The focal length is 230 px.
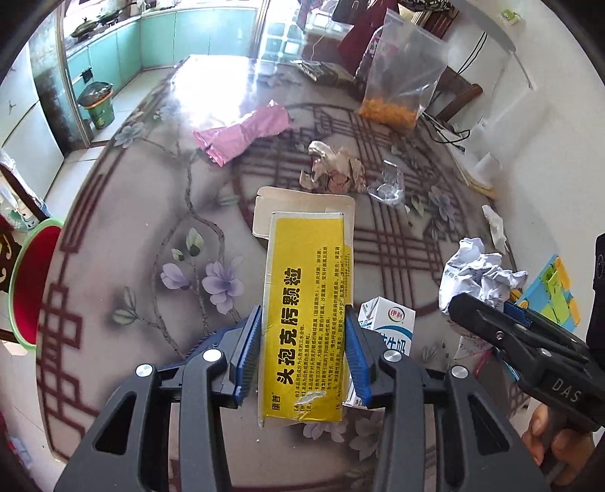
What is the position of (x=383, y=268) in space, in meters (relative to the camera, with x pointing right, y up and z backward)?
(0.101, -0.017, -0.278)

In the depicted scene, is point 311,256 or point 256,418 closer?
point 311,256

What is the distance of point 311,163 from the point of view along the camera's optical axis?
321 millimetres

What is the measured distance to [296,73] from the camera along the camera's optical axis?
1.500 ft

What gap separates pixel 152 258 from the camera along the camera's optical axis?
20.9 cm

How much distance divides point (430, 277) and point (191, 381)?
0.319 meters

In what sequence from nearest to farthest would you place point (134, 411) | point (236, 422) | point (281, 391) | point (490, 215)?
point (134, 411)
point (281, 391)
point (236, 422)
point (490, 215)

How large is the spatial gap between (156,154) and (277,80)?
0.334 m

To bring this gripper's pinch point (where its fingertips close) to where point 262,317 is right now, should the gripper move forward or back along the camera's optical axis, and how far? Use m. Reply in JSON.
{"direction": "back", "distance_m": 0.022}

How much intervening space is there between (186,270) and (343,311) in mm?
175

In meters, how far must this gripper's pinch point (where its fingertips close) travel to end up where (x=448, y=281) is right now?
0.099

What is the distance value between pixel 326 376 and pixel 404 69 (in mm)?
549

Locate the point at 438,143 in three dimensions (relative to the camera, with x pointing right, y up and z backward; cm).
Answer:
(36.9, 30.3, -50.0)

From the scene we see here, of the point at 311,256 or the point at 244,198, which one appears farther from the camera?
the point at 244,198

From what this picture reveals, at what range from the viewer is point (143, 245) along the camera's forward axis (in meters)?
0.210

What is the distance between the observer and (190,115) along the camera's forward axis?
0.307 meters

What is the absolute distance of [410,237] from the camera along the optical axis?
31.4 centimetres

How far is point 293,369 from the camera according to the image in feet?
0.329

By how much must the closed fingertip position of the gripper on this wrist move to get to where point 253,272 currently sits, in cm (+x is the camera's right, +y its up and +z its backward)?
(-5.0, 1.7, -10.3)

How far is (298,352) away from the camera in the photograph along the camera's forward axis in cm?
10.3

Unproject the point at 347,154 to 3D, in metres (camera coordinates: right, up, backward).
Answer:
(0.055, 0.123, -0.265)

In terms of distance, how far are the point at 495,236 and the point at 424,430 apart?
1.716 feet

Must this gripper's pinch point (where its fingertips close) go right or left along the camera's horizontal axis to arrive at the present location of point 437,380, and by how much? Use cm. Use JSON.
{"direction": "right", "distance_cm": 5.0}

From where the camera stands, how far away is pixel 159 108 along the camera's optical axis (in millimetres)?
300

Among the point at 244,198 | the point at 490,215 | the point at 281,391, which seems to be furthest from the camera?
the point at 490,215

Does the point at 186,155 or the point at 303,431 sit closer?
the point at 303,431

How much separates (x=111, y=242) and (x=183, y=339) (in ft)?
0.468
